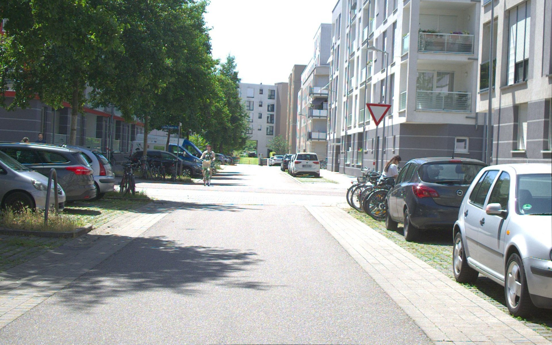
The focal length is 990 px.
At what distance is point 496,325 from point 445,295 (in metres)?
1.87

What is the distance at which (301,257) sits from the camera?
14.0 metres

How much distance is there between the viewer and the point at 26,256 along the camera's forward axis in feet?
44.7

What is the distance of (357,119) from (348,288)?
2658 inches

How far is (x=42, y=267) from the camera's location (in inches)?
498

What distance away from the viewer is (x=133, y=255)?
14.0m

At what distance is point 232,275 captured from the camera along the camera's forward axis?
39.2 feet

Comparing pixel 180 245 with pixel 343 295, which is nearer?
pixel 343 295

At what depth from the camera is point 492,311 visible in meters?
9.66

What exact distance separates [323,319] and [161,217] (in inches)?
518

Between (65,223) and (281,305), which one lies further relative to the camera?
(65,223)

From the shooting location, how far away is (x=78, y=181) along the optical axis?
22229 mm

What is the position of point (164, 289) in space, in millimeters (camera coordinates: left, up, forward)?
(1183, -1297, 10651)

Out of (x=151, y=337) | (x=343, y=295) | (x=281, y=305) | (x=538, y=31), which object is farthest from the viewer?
(x=538, y=31)

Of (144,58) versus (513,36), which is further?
(144,58)

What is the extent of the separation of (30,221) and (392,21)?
4284 cm

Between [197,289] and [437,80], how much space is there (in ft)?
135

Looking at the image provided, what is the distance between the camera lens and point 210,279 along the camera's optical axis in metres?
11.5

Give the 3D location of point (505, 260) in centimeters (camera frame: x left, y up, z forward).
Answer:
(-233, -92, 995)

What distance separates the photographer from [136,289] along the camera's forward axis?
10629mm

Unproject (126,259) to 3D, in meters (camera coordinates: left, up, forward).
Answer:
(2.02, -1.23, 13.50)

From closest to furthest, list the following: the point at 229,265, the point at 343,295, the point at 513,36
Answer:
the point at 343,295, the point at 229,265, the point at 513,36

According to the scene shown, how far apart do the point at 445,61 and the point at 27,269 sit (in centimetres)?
3982
